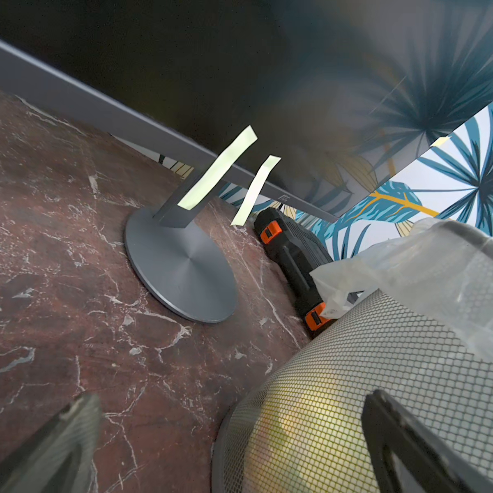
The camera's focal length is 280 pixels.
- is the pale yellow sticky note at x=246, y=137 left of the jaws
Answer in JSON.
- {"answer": false}
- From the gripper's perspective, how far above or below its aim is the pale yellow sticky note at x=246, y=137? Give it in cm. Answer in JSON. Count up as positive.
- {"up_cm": 6.2}
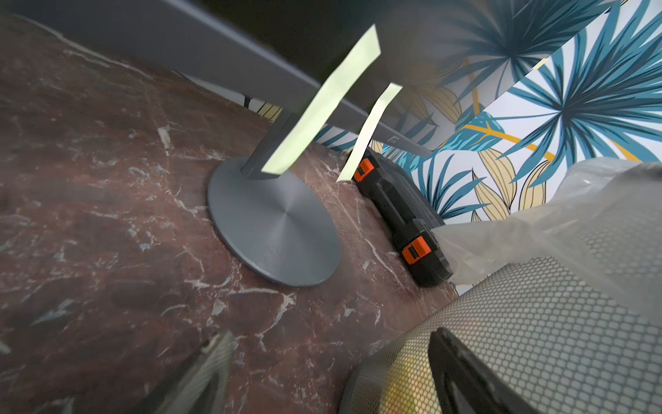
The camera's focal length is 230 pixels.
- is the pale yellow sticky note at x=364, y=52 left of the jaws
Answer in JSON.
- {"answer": false}
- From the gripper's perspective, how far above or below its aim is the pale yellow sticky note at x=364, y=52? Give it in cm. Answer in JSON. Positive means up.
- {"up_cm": 9.8}
